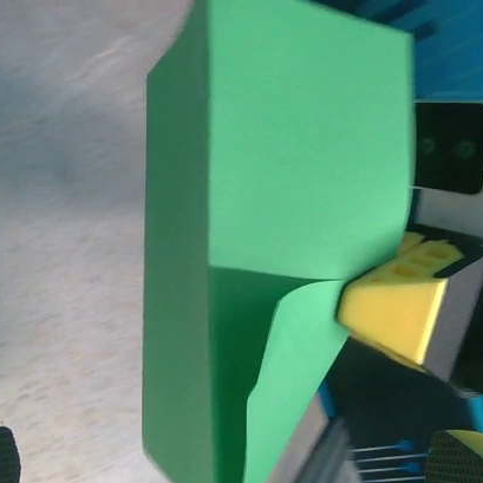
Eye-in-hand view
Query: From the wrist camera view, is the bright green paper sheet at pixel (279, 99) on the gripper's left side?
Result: No
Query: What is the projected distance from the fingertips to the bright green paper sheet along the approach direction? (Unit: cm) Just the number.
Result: 9.4
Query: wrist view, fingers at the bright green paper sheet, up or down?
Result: up
